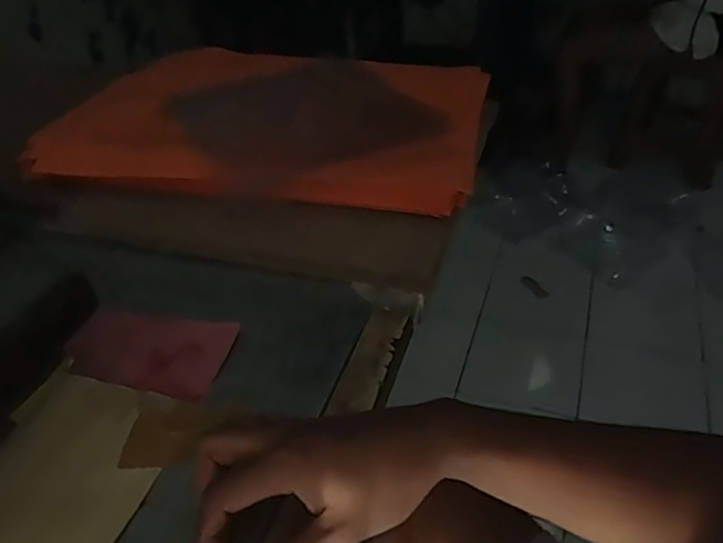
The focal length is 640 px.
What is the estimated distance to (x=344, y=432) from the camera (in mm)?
387

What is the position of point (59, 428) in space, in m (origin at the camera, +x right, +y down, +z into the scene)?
(-0.226, 0.118, 0.480)

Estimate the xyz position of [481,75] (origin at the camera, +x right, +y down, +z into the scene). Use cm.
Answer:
(16.4, -26.7, 87.5)

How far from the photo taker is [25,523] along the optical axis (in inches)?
16.50

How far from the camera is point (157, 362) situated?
529 mm

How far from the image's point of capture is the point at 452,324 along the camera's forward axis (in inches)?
68.54

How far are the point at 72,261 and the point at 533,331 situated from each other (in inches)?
55.25

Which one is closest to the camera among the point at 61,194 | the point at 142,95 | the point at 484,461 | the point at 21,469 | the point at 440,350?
the point at 484,461

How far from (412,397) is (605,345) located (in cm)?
59.3

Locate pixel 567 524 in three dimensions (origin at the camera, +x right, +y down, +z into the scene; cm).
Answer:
(13.9, 17.1, 43.3)

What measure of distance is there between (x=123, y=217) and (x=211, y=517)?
1.375ft

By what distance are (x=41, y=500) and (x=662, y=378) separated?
1677mm

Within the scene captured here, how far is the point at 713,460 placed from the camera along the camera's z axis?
42.4cm

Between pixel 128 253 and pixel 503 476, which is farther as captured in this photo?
pixel 128 253

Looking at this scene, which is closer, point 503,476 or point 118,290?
point 503,476

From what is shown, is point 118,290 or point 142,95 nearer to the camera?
point 118,290

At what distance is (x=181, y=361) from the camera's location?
1.725ft

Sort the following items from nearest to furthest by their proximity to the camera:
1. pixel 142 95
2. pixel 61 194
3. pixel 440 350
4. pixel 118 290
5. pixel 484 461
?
pixel 484 461
pixel 118 290
pixel 61 194
pixel 142 95
pixel 440 350

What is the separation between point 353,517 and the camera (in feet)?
1.201

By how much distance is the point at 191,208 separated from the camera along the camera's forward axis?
27.66 inches

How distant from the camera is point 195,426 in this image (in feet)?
1.515

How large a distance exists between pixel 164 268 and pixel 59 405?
6.71 inches

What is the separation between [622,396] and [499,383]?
1.150 feet
